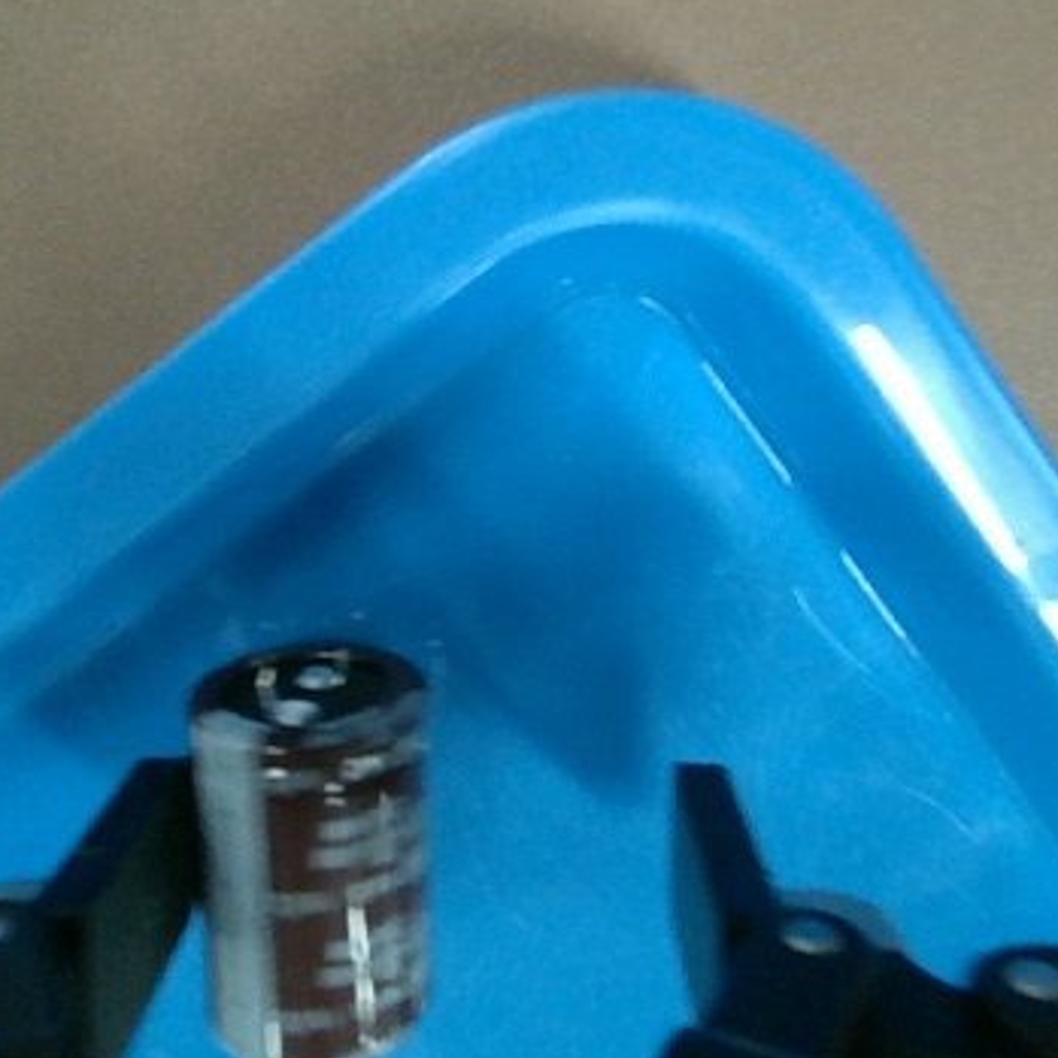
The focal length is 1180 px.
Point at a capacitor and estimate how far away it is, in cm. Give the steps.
Position in the image: (307, 732)
Endpoints: (209, 859), (427, 856)
Size in pixels = √((427 − 209)² + (859 − 856)²) = 218 px
True size ≈ 2.6 cm
Distance = focal length × true size ÷ size in pixels = 1180 × 2.6 ÷ 218 = 14.1 cm
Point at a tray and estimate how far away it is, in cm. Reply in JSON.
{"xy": [619, 425], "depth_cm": 15.5}
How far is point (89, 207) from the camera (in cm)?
15.2
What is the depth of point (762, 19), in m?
0.146
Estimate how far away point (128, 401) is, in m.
0.125
